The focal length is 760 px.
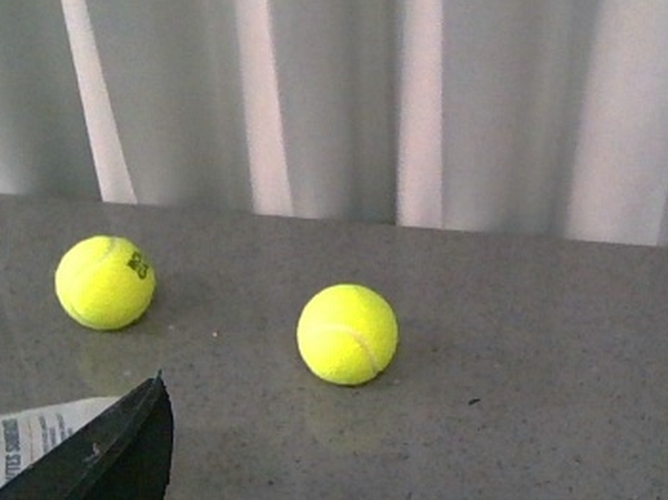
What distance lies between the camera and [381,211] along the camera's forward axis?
74.6cm

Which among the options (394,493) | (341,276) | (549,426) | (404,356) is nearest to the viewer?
(394,493)

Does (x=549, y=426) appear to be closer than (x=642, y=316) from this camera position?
Yes

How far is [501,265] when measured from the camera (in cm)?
65.6

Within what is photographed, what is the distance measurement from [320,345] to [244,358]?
79 millimetres

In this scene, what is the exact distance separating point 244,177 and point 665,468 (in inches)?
18.41

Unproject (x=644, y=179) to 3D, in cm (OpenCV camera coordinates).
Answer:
(27.7, -6.3, 65.1)

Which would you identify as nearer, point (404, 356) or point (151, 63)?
point (404, 356)

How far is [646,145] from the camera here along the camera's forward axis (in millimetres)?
633

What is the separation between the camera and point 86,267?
562 millimetres

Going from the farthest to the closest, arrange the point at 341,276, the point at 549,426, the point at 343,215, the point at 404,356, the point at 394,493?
the point at 343,215
the point at 341,276
the point at 404,356
the point at 549,426
the point at 394,493

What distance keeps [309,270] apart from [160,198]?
20.2cm

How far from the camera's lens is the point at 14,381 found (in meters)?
0.549

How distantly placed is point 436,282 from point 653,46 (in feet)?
0.860

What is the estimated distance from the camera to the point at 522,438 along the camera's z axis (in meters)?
0.476

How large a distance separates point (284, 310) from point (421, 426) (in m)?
0.165

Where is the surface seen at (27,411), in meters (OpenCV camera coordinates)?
(-0.199, 0.106, 0.520)

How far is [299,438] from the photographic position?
1.598 ft

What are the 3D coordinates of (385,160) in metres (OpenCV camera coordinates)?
(0.049, -0.085, 0.714)

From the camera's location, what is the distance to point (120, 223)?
73.9 cm

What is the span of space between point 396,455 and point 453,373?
88 millimetres

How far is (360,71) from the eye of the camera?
672mm

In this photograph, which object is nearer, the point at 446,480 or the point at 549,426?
the point at 446,480
